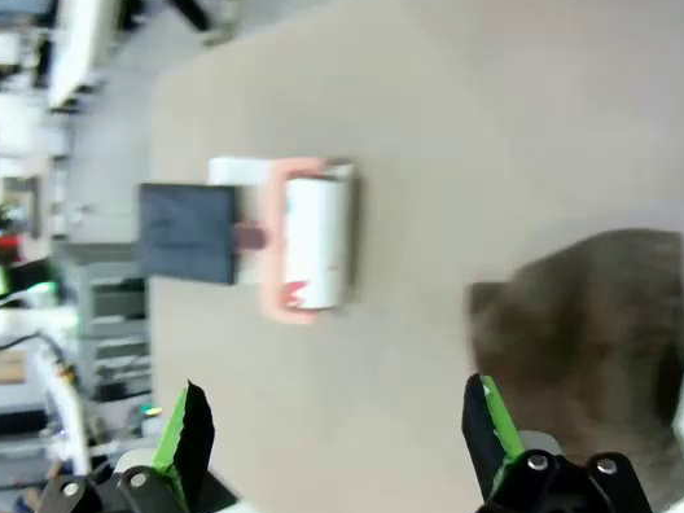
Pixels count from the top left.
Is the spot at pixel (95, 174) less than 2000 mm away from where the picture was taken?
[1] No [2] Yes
[1]
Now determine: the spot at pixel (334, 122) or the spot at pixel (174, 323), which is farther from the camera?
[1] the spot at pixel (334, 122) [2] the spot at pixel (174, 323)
[2]
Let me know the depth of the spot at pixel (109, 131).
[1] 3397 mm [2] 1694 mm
[1]
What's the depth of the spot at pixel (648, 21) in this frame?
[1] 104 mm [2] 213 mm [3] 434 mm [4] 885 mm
[2]
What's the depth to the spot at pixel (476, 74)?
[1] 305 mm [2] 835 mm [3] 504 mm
[1]
